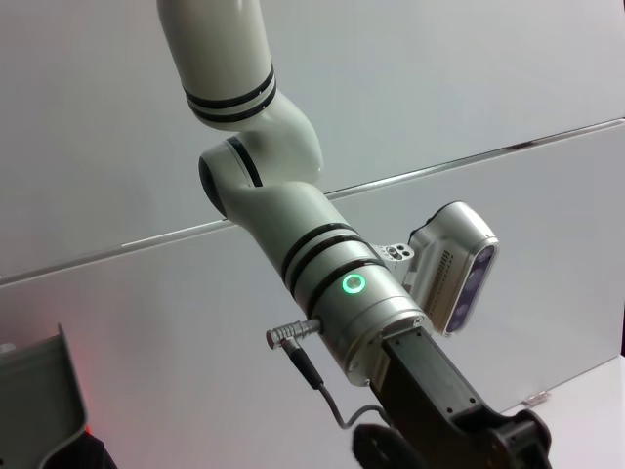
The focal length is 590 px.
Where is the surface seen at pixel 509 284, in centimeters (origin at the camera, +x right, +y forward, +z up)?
(25.7, 80.3, -6.6)

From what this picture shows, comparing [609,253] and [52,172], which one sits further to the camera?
[609,253]

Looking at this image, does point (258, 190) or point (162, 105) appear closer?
point (258, 190)

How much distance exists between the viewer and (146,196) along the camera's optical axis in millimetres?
523

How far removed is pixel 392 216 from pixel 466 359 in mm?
265

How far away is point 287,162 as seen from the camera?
403 millimetres

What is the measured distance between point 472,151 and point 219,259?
32.4cm

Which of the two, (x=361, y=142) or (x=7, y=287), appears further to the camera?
(x=361, y=142)

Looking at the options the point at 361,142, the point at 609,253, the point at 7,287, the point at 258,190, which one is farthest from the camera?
the point at 609,253

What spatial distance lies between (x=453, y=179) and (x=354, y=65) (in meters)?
0.191

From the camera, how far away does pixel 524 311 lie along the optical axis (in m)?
0.839

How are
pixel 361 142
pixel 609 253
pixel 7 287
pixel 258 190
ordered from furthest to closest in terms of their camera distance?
pixel 609 253 > pixel 361 142 > pixel 7 287 > pixel 258 190

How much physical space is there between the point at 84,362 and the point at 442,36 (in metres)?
0.482

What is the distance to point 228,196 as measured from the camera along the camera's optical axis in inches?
16.12

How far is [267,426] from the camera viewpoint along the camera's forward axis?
680 mm

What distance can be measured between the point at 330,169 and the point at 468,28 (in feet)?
0.705

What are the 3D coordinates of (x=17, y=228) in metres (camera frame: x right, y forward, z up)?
(-0.243, 0.480, 0.006)

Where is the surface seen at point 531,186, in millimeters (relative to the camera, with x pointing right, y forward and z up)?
(271, 758, 64)

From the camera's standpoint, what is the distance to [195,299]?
1.908ft

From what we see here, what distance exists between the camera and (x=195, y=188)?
541 mm

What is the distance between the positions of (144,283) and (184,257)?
4.3 cm

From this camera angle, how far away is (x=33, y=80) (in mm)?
452

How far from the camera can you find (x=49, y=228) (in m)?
0.492
